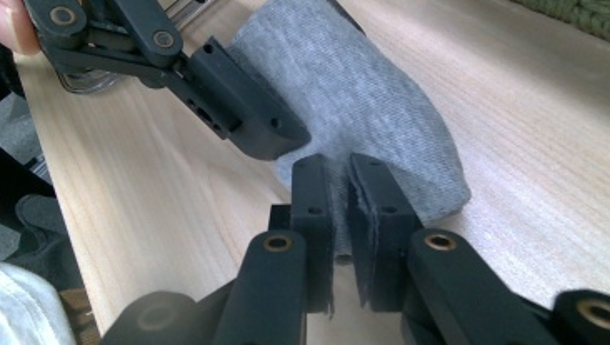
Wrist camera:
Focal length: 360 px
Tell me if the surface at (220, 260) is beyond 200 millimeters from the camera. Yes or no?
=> no
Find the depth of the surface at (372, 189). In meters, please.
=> roughly 0.076 meters
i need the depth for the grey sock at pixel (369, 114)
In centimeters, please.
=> roughly 8.7 centimeters
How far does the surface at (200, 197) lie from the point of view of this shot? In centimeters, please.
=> roughly 14.8 centimeters
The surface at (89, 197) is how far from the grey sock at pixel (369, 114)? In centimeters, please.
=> roughly 14.4 centimeters
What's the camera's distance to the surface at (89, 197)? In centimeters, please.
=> roughly 16.9 centimeters
